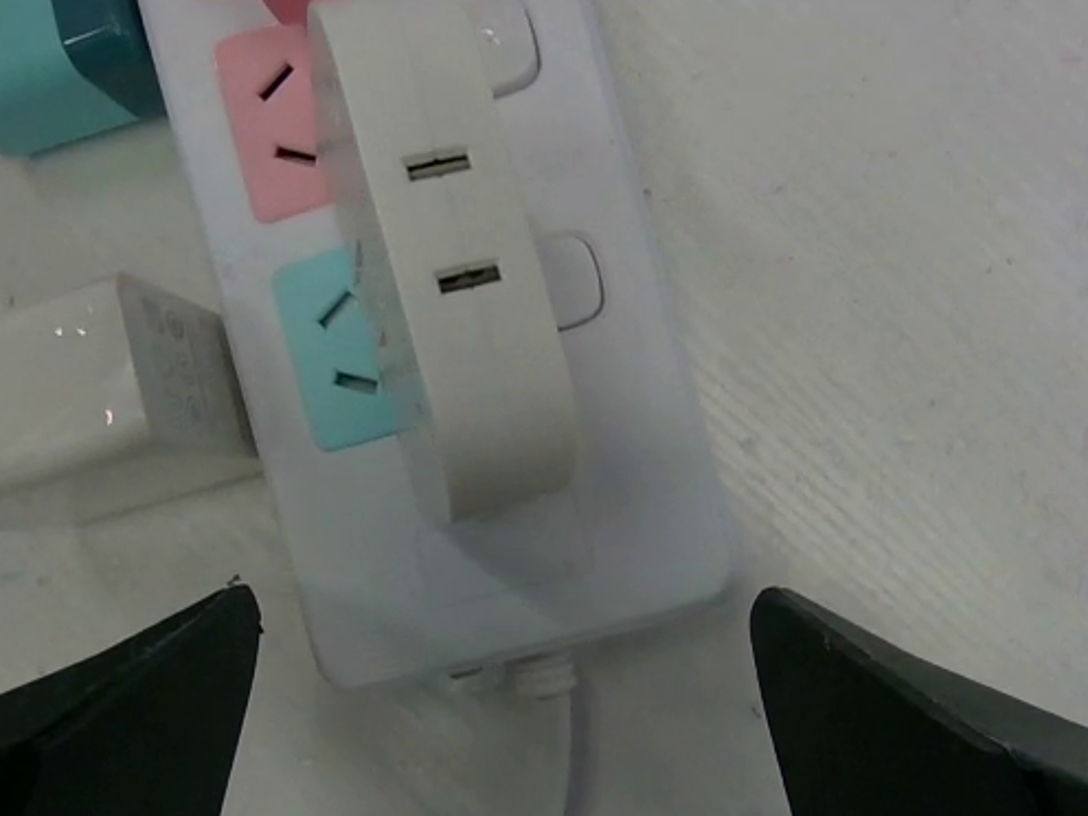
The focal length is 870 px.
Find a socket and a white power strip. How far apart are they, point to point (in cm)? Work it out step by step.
Socket: pixel (266, 64), depth ≈ 15.2 cm
White power strip: pixel (409, 597), depth ≈ 15.4 cm
Difference across the image ≈ 9.8 cm
Depth difference = 15.4 − 15.2 = 0.2 cm
Total distance = √(difference across the image² + depth difference²) = √(9.8² + 0.2²) = 9.8 cm
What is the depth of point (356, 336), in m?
0.152
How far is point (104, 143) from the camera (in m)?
0.187
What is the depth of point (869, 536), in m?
0.173
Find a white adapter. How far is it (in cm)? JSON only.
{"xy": [82, 406], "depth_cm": 13.1}
